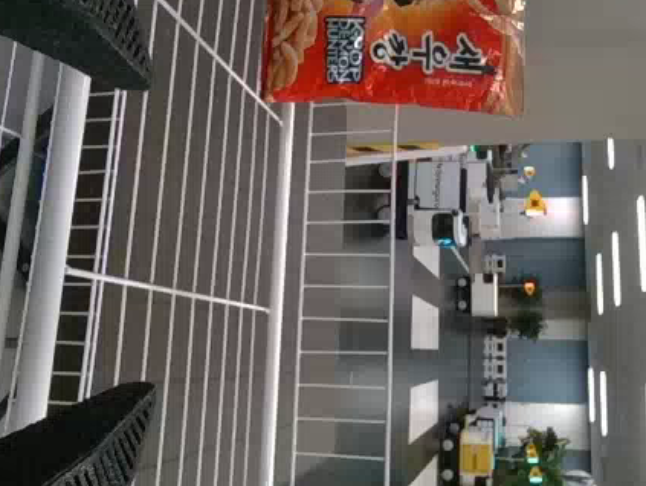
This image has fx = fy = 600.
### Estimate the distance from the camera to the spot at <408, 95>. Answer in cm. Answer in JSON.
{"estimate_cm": 47.5}

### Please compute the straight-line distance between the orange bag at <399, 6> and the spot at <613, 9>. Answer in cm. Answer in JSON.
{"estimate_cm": 126.8}

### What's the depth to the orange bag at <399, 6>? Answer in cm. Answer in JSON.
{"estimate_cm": 46.3}

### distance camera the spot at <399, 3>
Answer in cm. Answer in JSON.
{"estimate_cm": 46.3}

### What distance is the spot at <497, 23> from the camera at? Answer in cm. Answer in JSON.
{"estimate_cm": 45.2}

